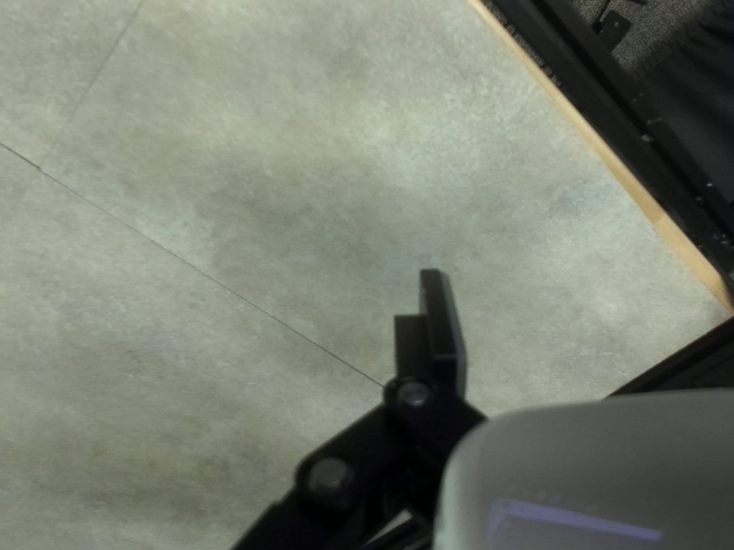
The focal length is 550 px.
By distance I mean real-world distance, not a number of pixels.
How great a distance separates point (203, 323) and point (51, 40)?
0.138 metres

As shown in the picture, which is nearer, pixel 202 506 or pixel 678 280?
pixel 678 280

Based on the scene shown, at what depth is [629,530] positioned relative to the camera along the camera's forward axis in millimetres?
63

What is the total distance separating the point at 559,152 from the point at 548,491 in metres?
0.187

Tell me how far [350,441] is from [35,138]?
8.03 inches

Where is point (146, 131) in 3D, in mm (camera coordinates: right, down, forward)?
(-89, -58, 229)

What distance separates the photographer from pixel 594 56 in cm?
20.8

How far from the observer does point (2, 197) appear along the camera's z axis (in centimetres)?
24.9

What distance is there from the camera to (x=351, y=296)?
0.274 meters

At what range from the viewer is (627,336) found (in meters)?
0.282

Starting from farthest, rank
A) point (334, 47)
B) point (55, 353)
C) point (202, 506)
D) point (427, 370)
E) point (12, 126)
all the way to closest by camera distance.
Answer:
point (202, 506) → point (55, 353) → point (12, 126) → point (334, 47) → point (427, 370)

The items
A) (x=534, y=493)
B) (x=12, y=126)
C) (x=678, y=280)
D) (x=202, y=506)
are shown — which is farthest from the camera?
(x=202, y=506)

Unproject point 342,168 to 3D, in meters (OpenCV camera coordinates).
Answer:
(-0.010, -0.045, 0.235)

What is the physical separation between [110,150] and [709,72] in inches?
27.61

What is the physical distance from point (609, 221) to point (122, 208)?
21.9cm

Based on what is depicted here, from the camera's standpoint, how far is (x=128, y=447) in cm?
34.4

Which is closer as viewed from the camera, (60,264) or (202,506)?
(60,264)

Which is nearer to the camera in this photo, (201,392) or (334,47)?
(334,47)

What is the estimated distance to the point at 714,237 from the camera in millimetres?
252

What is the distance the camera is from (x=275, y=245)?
258mm

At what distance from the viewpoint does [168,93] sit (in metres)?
0.220

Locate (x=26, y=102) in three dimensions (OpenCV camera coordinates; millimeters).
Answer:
(-133, -68, 225)

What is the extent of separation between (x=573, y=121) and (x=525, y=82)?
0.028 meters
